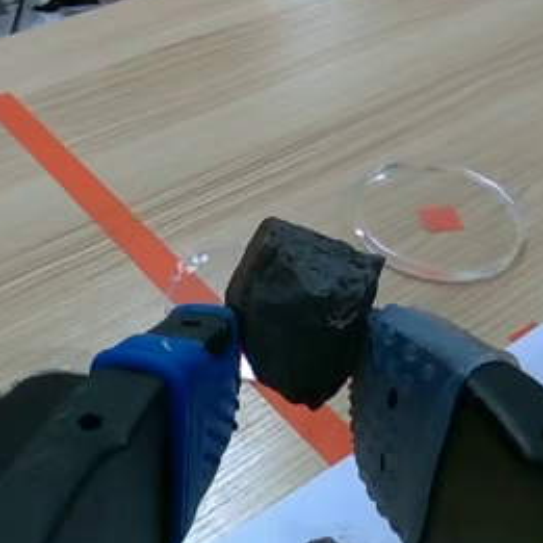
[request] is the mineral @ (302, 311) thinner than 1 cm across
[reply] no
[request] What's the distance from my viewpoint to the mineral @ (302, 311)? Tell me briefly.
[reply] Roughly 14.0 cm from the viewpoint.
